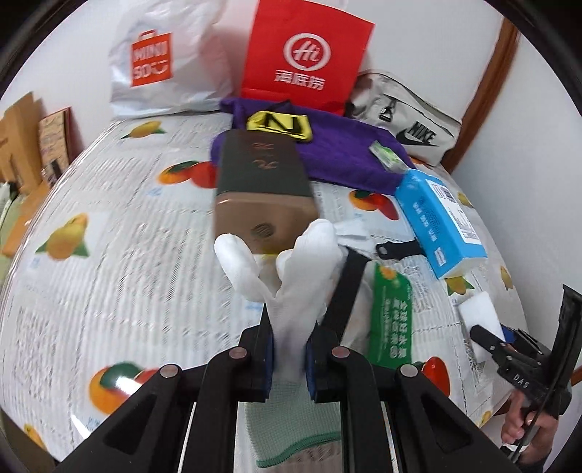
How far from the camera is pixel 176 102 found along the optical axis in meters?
0.299

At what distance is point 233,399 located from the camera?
2.36 inches

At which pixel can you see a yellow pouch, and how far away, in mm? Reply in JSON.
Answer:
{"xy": [279, 125], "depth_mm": 332}

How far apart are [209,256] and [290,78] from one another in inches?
15.34

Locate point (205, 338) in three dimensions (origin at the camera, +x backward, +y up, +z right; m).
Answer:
(-0.147, -0.062, -0.060)

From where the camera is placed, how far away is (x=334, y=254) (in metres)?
0.109

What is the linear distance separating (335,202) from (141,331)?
0.825 ft

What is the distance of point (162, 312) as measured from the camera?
0.486 ft

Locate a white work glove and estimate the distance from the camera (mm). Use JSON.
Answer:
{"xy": [291, 261], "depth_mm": 110}

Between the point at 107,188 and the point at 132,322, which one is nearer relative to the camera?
the point at 132,322

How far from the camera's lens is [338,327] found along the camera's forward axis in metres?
0.169

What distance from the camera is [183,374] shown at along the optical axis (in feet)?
0.222

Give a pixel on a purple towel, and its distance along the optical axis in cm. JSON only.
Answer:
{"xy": [349, 152], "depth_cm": 36.5}

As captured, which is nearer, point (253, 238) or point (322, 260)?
point (322, 260)

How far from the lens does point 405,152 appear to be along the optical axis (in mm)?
381

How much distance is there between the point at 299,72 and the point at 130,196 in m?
0.377

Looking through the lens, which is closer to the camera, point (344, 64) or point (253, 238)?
point (253, 238)

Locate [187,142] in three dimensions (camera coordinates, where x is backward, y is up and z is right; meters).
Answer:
(-0.283, 0.167, -0.150)

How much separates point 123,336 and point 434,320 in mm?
300

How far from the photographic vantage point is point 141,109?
0.295 metres
